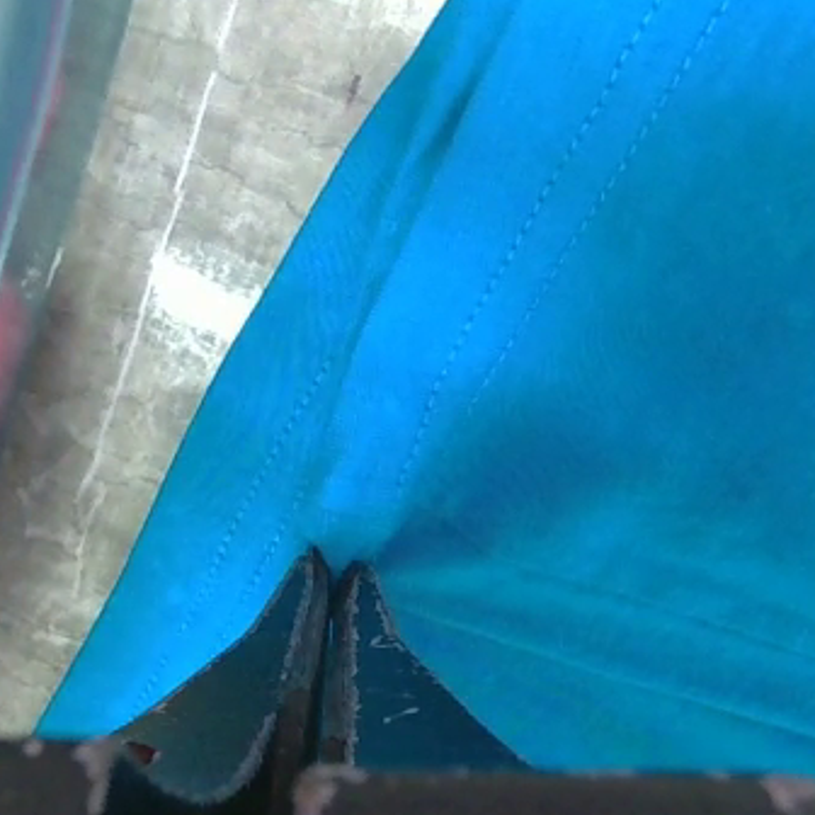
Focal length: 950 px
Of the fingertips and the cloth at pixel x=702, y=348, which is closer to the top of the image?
The cloth at pixel x=702, y=348 is nearer the top of the image than the fingertips.
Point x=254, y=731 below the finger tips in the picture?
Yes.
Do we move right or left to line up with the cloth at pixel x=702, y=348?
The cloth at pixel x=702, y=348? right.
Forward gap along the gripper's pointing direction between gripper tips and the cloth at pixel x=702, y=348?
1.3 centimetres along the approach axis.
